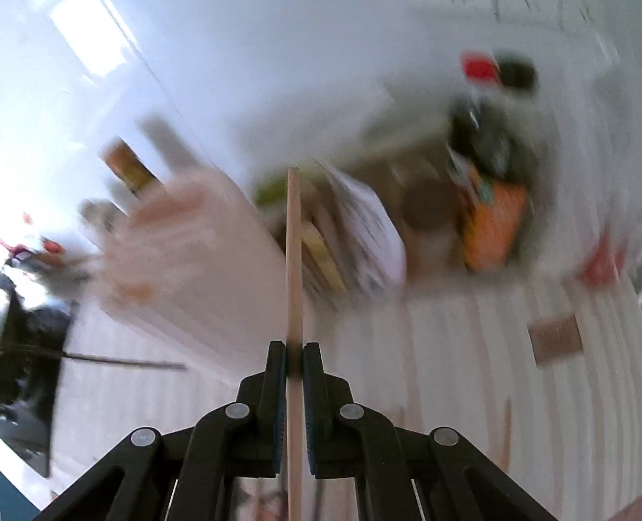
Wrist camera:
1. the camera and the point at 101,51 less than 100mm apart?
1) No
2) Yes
1
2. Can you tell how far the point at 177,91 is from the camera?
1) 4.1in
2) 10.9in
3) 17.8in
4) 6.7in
2
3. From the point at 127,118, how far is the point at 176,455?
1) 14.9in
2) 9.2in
1
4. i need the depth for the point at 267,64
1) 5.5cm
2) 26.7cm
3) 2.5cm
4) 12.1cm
2
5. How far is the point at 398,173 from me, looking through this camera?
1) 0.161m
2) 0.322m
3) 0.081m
2
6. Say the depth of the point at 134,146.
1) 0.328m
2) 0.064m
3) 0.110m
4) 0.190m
1
